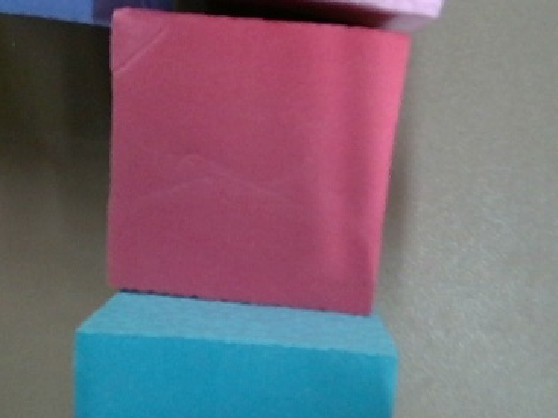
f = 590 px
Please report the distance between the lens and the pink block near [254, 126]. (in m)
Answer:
0.115 metres
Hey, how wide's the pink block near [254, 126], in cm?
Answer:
5.5 centimetres
